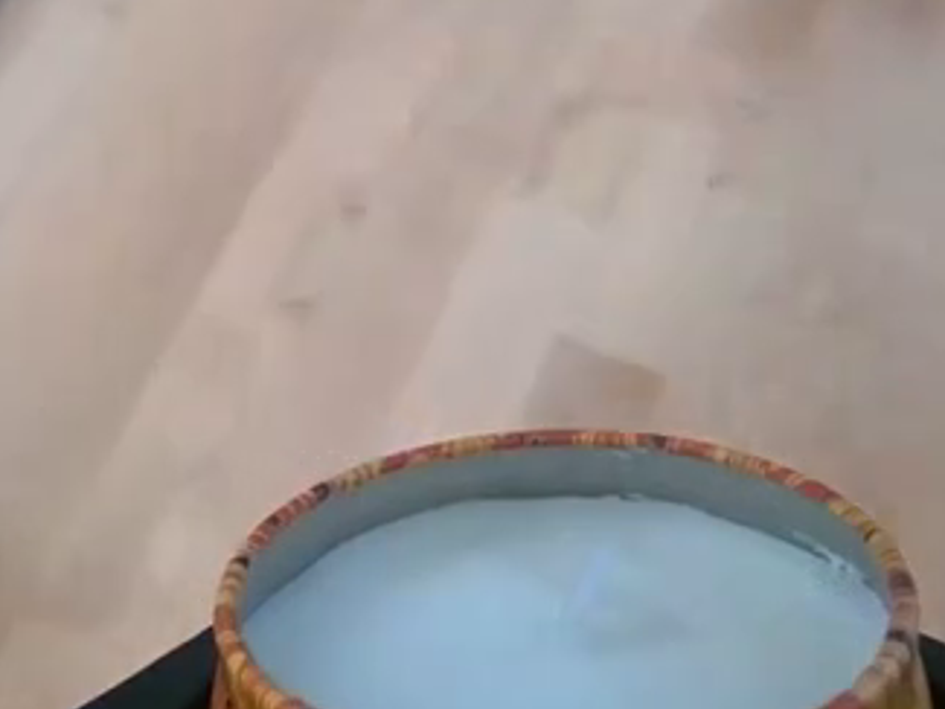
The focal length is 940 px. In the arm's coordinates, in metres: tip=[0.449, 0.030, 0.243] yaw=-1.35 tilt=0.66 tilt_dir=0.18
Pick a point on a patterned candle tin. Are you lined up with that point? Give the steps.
Patterned candle tin: at (571, 707)
Spot straight below the gripper: (526, 641)
Offset right in the image ≈ 0.000 m
Offset up in the image ≈ -0.010 m
Image right, in the arm's axes = (cos(yaw), sin(yaw)) = (cos(-1.35), sin(-1.35)) = (0.219, -0.976)
Image up, in the arm's axes = (-sin(yaw), cos(yaw)) = (0.976, 0.219)
Move = offset right × image right + offset up × image up = 0.000 × (0.219, -0.976) + (-0.010) × (0.976, 0.219) = (-0.010, -0.002) m
Goal = tip + move = (0.449, 0.030) + (-0.010, -0.002) = (0.439, 0.028) m
Distance to move = √((-0.010)² + (-0.002)²) = 0.010 m
Lined up (within 0.02 m)? 0.010 < 0.02, so yes
